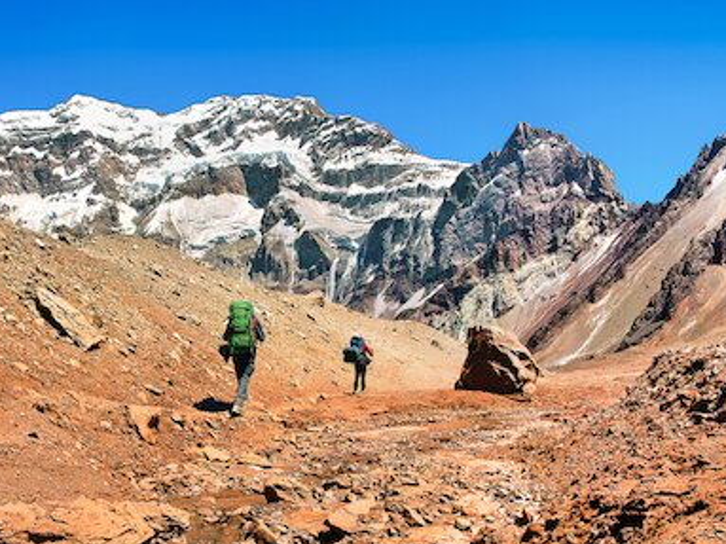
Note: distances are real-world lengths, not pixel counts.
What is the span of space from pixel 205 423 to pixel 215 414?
1.43m

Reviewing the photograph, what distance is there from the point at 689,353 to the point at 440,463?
19.1ft

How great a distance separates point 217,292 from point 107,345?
1372 cm

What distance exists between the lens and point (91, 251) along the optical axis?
28784mm

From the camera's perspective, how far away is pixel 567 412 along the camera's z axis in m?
22.7

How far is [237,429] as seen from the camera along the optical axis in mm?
17272

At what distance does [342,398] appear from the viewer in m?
24.8

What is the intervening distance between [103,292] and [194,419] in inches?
330

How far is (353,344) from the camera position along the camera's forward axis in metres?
28.1

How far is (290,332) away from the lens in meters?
32.0

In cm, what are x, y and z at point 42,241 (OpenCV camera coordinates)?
(-1019, -96, 2505)

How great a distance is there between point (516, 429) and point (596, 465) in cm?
739

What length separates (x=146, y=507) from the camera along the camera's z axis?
992 centimetres

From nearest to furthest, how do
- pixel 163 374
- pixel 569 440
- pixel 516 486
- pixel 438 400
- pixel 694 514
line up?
pixel 694 514 < pixel 516 486 < pixel 569 440 < pixel 163 374 < pixel 438 400

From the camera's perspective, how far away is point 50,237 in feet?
88.2

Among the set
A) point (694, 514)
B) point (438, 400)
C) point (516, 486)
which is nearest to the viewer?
point (694, 514)

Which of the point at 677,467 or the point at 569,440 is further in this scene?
the point at 569,440

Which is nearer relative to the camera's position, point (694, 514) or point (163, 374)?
point (694, 514)

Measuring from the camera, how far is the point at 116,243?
105 feet

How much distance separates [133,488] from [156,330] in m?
11.3

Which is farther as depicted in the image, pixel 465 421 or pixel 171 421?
pixel 465 421

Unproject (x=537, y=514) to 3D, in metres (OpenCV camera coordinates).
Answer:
(2.33, 3.25, 10.45)

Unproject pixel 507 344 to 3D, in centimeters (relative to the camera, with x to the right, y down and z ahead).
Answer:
(556, 279, 3017)
